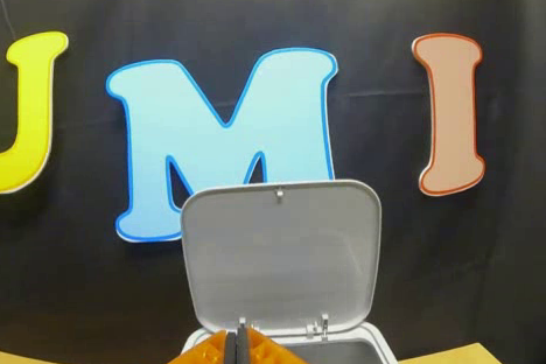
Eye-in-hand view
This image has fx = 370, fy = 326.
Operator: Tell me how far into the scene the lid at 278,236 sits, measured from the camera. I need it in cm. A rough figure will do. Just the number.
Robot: 34
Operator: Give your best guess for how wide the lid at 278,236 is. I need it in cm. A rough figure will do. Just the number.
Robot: 19
